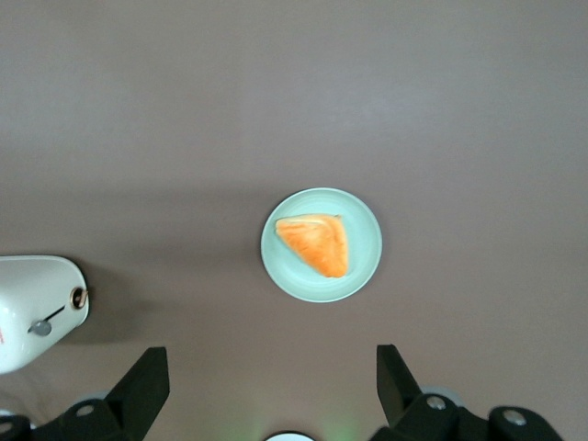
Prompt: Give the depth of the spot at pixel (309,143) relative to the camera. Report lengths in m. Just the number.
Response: 0.576

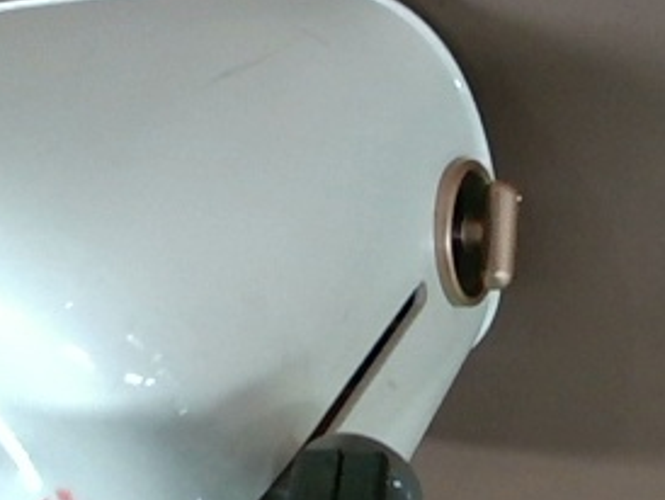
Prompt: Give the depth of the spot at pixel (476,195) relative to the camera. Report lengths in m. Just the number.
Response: 0.247

